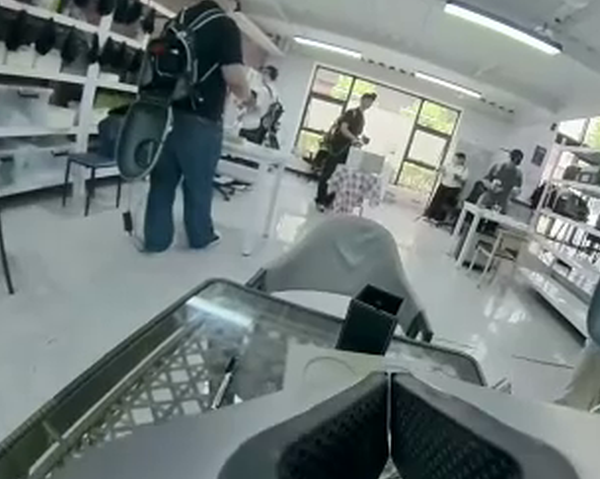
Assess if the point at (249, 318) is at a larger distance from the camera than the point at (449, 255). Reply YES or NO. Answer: NO
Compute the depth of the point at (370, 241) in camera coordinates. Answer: I'd say 96 centimetres.
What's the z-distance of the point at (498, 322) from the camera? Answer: The depth is 203 centimetres.
